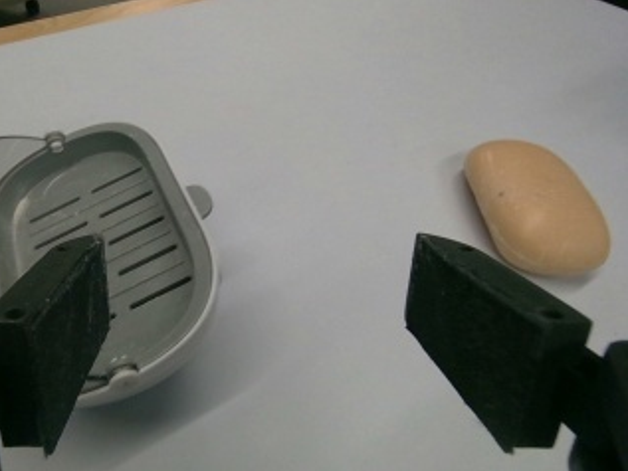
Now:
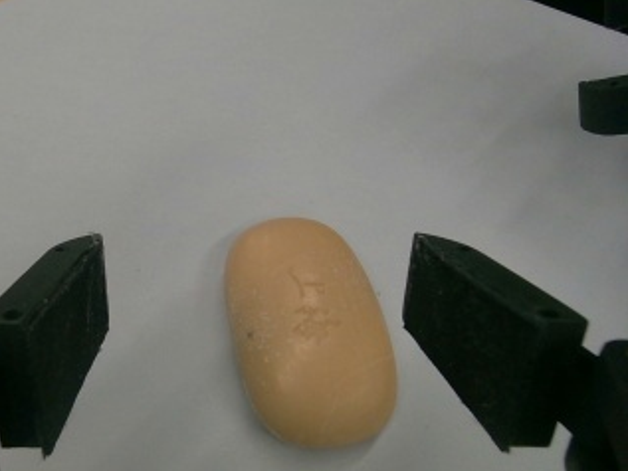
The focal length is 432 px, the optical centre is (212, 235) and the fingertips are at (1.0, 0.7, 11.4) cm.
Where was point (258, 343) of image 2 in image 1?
[508, 198]
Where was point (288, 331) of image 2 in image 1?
[531, 194]
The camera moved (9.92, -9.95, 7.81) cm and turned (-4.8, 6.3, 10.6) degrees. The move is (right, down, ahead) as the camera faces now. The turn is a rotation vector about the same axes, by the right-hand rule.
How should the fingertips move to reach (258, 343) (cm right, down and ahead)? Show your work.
Match in image 1: (508, 198)
Lens distortion: small
Corrected for the turn = (508, 198) rotated by (4.8, -6.3, -10.6) degrees = (433, 118)
Parallax in y = 118 - 343 = -225 px
Pixels from centre = 118 - 235 = -117 px
Depth = (focal length * move down - pixels from centre * move ahead) / parallax = (432 * (-9.95) - (-117) * 7.81) / (-225) = (-4298.4 - (-913.77)) / (-225) = -3384.63 / (-225) = 15.0 cm
Right of the camera = (x - centre x) * depth / focal length = (258 - 212) * 15.0 / 432 = 1.6 cm
Down from the camera = (y - centre y) * depth / focal length = (343 - 235) * 15.0 / 432 = 3.8 cm
Offset = (right, down, depth) - fingertips = (1.6, 3.8, 15.0) - (1.0, 0.7, 11.4) = (0.6, 3.1, 3.6) cm
Between the fingers? no
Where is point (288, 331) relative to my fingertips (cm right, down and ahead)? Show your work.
Match in image 1: (531, 194)
Lens distortion: small
Corrected for the turn = (531, 194) rotated by (4.8, -6.3, -10.6) degrees = (452, 110)
Parallax in y = 110 - 331 = -221 px
Pixels from centre = 110 - 235 = -125 px
Depth = (focal length * move down - pixels from centre * move ahead) / parallax = (432 * (-9.95) - (-125) * 7.81) / (-221) = (-4298.4 - (-976.25)) / (-221) = -3322.15 / (-221) = 15.0 cm
Right of the camera = (x - centre x) * depth / focal length = (288 - 212) * 15.0 / 432 = 2.6 cm
Down from the camera = (y - centre y) * depth / focal length = (331 - 235) * 15.0 / 432 = 3.3 cm
Offset = (right, down, depth) - fingertips = (2.6, 3.3, 15.0) - (1.0, 0.7, 11.4) = (1.6, 2.6, 3.6) cm
Between the fingers? no
